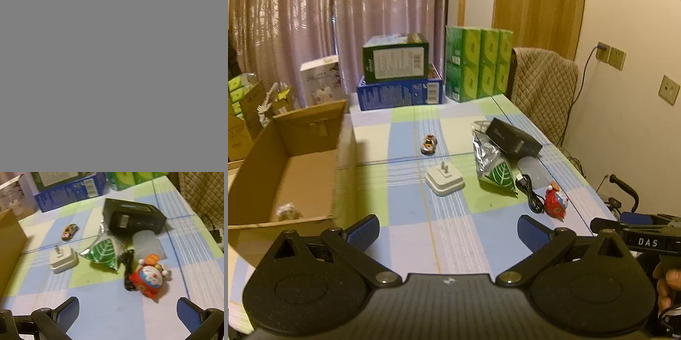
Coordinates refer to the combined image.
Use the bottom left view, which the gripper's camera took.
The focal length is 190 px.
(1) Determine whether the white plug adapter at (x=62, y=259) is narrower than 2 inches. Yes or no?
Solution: No
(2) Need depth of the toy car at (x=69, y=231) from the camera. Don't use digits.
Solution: Twenty inches
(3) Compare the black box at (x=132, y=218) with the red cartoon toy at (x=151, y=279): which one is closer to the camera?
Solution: The red cartoon toy
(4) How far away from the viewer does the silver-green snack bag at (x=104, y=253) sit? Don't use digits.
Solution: Fifteen inches
